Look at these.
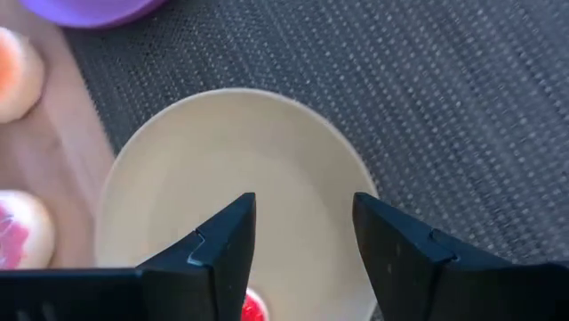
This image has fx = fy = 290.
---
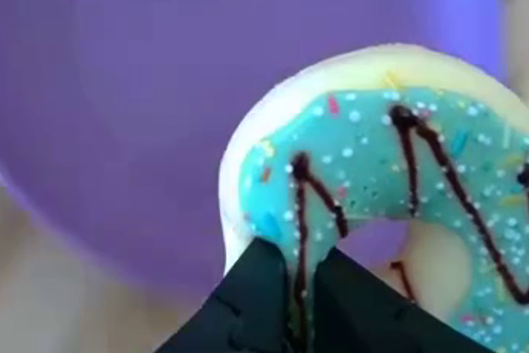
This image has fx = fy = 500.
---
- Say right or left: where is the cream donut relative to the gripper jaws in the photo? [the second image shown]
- Right
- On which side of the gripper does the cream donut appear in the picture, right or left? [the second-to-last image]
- Left
